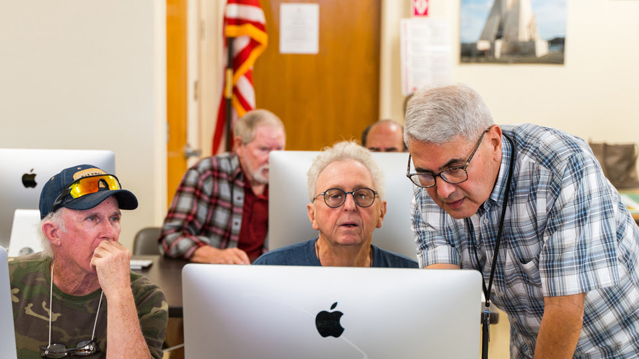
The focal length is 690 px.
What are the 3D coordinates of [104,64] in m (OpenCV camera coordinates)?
(-1.05, -0.56, 3.35)

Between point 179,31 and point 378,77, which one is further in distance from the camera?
point 378,77

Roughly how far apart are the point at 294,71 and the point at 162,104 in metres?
1.89

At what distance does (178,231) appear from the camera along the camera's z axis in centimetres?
281

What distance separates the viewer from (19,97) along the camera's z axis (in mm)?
3338

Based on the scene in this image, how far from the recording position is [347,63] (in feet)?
17.3

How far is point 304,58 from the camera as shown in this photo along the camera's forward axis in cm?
526

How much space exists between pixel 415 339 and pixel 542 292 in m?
0.49

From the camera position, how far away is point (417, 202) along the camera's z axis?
1.61m

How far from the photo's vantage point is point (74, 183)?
168cm

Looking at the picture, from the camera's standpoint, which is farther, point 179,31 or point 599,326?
point 179,31

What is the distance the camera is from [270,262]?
1.94 m

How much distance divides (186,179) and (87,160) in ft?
2.63

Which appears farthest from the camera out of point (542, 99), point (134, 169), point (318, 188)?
point (542, 99)

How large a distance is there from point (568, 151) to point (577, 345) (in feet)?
1.47

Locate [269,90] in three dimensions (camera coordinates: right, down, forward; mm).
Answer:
(-380, -682, 5308)

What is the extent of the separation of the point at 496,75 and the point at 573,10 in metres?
0.68

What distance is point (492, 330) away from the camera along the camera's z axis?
369cm

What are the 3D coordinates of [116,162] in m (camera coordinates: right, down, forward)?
(-1.00, -0.08, 3.39)

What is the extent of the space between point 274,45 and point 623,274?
409cm

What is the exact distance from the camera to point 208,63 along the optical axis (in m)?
5.10

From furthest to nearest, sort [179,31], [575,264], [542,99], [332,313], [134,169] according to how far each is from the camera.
[542,99] > [179,31] > [134,169] > [575,264] > [332,313]
